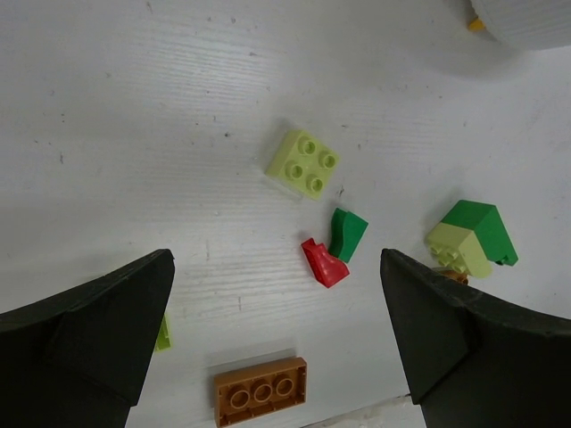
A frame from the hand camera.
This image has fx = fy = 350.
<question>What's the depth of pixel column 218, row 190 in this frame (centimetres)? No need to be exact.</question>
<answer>Maybe 21 cm.</answer>
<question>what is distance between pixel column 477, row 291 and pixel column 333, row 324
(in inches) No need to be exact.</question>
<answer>The distance is about 7 in.</answer>
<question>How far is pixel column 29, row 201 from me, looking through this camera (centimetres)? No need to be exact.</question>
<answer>The camera is 17 cm from pixel column 29, row 201.</answer>
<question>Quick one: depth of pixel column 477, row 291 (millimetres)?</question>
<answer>Approximately 96 mm.</answer>
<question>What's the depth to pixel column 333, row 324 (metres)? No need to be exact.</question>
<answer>Maybe 0.26 m.</answer>
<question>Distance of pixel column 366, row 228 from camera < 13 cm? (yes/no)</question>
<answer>No</answer>
